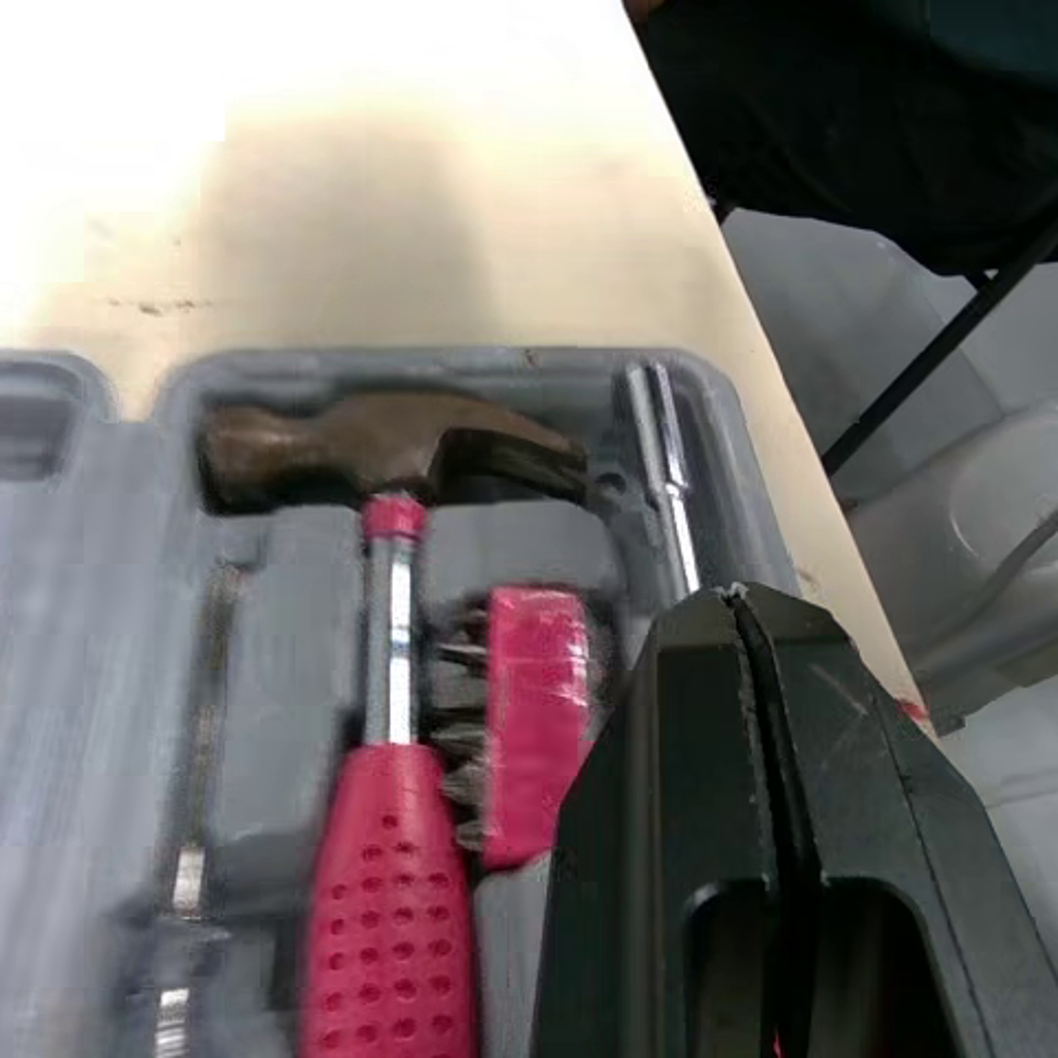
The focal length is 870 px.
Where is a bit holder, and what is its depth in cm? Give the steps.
Position in the image: (527, 728)
Edges: (533, 860), (546, 589)
Apparent span = sqrt((546 - 533)^2 + (860 - 589)^2) = 271 px
Physical span: about 4.4 cm
Depth = focal length * physical span / apparent span = 870 * 4.4 / 271 = 14.1 cm
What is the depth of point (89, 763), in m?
0.122
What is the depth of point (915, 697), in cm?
17.3
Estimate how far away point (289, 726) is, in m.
0.130
